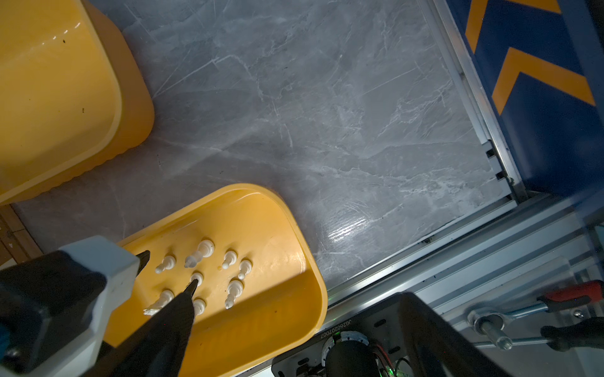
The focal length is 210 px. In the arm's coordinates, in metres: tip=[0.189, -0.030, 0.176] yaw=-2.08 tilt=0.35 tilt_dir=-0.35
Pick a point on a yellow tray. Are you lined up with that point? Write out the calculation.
Yellow tray: pixel (242, 216)
Spot straight below the gripper: (299, 227)
Offset right in the picture ≈ -0.071 m
Offset up in the picture ≈ -0.009 m, ignoring height (the point only appears above the landing spot because of the viewpoint)
Picture right, in the arm's axes = (cos(yaw), sin(yaw)) = (cos(-2.08), sin(-2.08)) = (-0.487, -0.873)
Picture up, in the arm's axes = (-sin(yaw), cos(yaw)) = (0.873, -0.487)
Move = offset right × picture right + offset up × picture up = -0.071 × (-0.487, -0.873) + (-0.009) × (0.873, -0.487) = (0.027, 0.066) m
Goal = tip + move = (0.189, -0.030) + (0.027, 0.066) = (0.216, 0.036) m
Distance to move = √(0.027² + 0.066²) = 0.071 m
Lined up (within 0.02 m)? 0.071 ≥ 0.02, so no
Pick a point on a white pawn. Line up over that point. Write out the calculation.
White pawn: pixel (204, 250)
Spot straight below the gripper: (299, 227)
Offset right in the picture ≈ -0.113 m
Offset up in the picture ≈ -0.044 m
Picture right, in the arm's axes = (cos(yaw), sin(yaw)) = (cos(-2.08), sin(-2.08)) = (-0.487, -0.873)
Picture up, in the arm's axes = (-sin(yaw), cos(yaw)) = (0.873, -0.487)
Move = offset right × picture right + offset up × picture up = -0.113 × (-0.487, -0.873) + (-0.044) × (0.873, -0.487) = (0.017, 0.120) m
Goal = tip + move = (0.189, -0.030) + (0.017, 0.120) = (0.206, 0.090) m
Distance to move = √(0.017² + 0.120²) = 0.121 m
Lined up already (within 0.02 m)? 0.121 ≥ 0.02, so no
